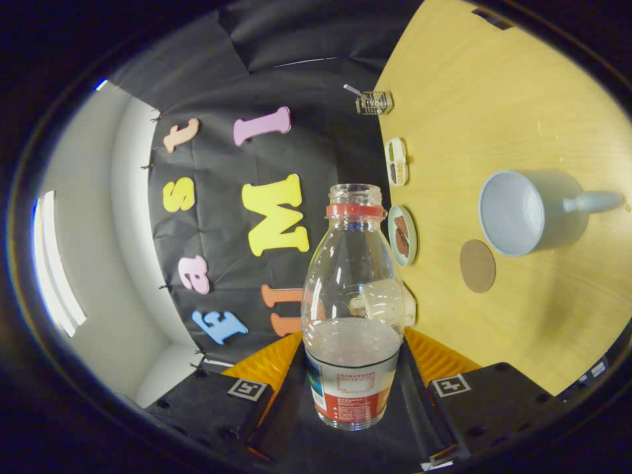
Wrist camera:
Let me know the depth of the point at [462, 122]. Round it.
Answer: Depth: 24 centimetres.
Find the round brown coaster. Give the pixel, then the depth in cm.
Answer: [477, 266], 27 centimetres
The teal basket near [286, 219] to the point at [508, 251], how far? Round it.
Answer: I can't see the teal basket here.
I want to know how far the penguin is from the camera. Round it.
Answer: I can't find the penguin in this picture.
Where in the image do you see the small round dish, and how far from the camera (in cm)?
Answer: [403, 236], 55 centimetres
